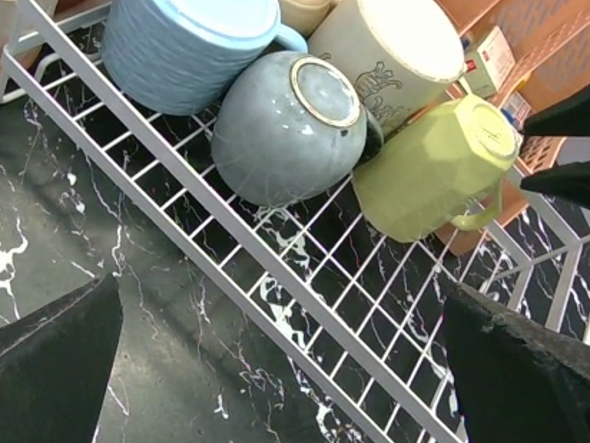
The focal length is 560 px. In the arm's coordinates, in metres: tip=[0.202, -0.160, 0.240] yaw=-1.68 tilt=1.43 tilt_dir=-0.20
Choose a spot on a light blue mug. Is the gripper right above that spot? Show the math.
Light blue mug: at (196, 10)
Spot straight below the gripper: (68, 429)
Gap right in the picture ≈ -0.001 m
Gap up in the picture ≈ 0.213 m
Picture right, in the arm's axes = (cos(yaw), sin(yaw)) = (cos(-1.68), sin(-1.68)) = (-0.109, -0.994)
Picture up, in the arm's axes = (-sin(yaw), cos(yaw)) = (0.994, -0.109)
Move = gap right * picture right + gap up * picture up = -0.001 * (-0.109, -0.994) + 0.213 * (0.994, -0.109) = (0.212, -0.022) m
Target = tip + move = (0.202, -0.160) + (0.212, -0.022) = (0.414, -0.182) m
Distance to move = sqrt(0.212^2 + (-0.022)^2) = 0.213 m
Lined up (within 0.02 m)? 0.213 >= 0.02, so no
